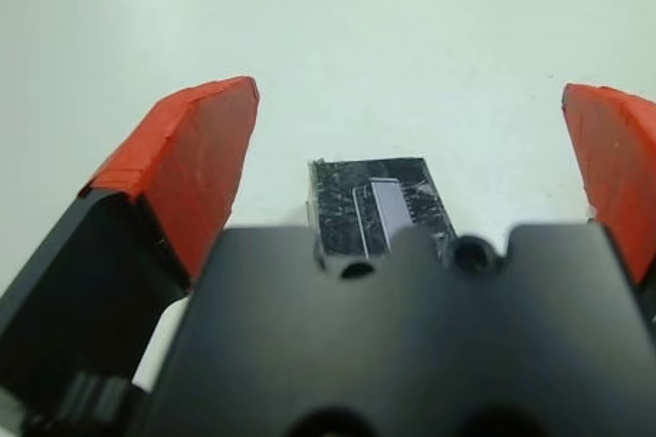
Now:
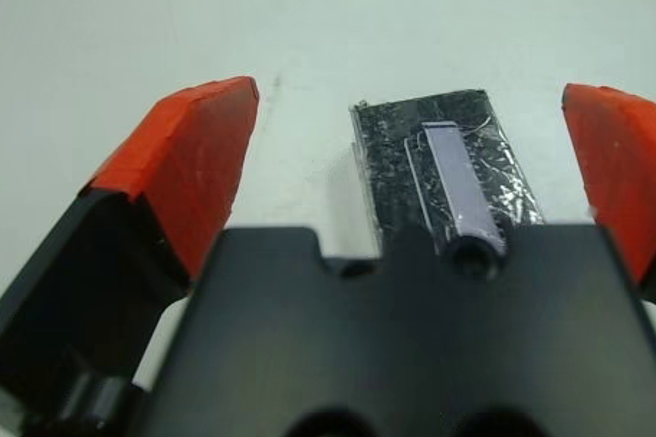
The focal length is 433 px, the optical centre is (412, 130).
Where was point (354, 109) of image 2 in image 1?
[312, 164]
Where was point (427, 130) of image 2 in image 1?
[373, 183]
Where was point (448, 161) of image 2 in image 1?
[388, 207]
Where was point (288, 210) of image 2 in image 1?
hidden
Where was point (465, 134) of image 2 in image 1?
[405, 188]
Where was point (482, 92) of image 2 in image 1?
[421, 160]
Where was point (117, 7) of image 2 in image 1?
[109, 81]
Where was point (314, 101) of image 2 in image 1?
[275, 165]
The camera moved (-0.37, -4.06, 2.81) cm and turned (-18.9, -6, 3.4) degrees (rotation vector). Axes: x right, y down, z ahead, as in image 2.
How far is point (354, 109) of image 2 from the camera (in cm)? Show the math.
Same point in image 1: (312, 164)
Lens distortion: small
With the camera's turn undone = (312, 164) rotated by (18.9, 6, -3.4) degrees = (355, 24)
Shift in y = 24 − 109 = -85 px
Pixels from centre = 24 − 130 = -106 px
Depth = (focal length × move down − pixels from centre × move ahead) / shift = (433 × (-4.06) − (-106) × 2.81) / (-85) = (-1757.98 − (-297.86)) / (-85) = -1460.12 / (-85) = 17.2 cm
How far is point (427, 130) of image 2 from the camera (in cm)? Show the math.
Same point in image 1: (373, 183)
Lens distortion: small
With the camera's turn undone = (373, 183) rotated by (18.9, 6, -3.4) degrees = (418, 40)
Shift in y = 40 − 130 = -90 px
Pixels from centre = 40 − 130 = -90 px
Depth = (focal length × move down − pixels from centre × move ahead) / shift = (433 × (-4.06) − (-90) × 2.81) / (-90) = (-1757.98 − (-252.9)) / (-90) = -1505.08 / (-90) = 16.7 cm
